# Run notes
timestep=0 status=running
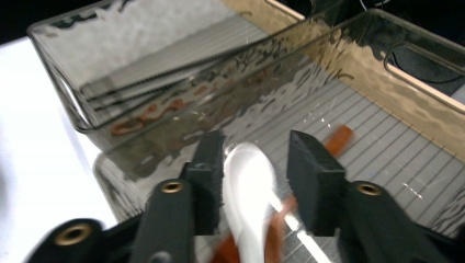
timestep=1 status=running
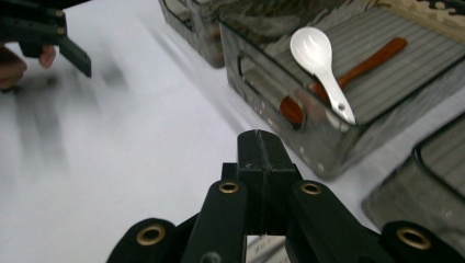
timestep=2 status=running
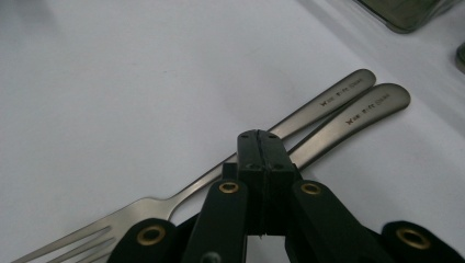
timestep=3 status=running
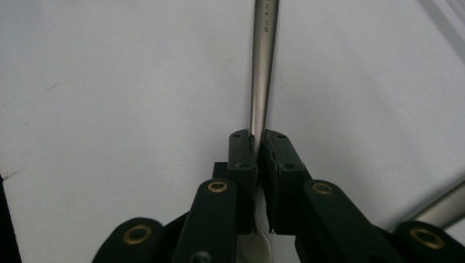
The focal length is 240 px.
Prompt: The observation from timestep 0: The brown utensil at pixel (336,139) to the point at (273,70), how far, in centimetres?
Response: 9.1 centimetres

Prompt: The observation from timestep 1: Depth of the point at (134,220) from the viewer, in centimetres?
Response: 18.7 centimetres

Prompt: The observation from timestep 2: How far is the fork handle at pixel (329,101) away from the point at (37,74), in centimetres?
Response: 18.5 centimetres

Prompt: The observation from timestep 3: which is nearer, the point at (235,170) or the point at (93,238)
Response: the point at (235,170)

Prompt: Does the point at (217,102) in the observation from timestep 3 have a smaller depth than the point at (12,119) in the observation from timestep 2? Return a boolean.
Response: true

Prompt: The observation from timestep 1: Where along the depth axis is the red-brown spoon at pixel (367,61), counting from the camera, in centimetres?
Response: 24.9 centimetres

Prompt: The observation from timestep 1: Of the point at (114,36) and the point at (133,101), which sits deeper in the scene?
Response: the point at (114,36)

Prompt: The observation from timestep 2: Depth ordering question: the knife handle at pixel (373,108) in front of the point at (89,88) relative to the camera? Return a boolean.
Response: true

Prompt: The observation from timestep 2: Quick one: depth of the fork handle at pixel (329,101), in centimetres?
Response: 12.9 centimetres

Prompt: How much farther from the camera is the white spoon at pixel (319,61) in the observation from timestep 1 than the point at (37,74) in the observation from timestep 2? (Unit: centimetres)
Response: 9.2 centimetres

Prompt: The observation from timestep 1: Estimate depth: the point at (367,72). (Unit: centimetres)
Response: 25.1 centimetres

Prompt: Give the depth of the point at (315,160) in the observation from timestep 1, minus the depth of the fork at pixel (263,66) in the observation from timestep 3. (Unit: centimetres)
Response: 6.1 centimetres

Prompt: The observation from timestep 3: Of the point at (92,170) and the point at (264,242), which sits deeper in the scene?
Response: the point at (92,170)

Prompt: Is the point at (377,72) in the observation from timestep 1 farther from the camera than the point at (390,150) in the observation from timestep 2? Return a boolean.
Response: true

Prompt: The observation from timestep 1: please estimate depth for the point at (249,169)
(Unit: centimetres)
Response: 7.6 centimetres

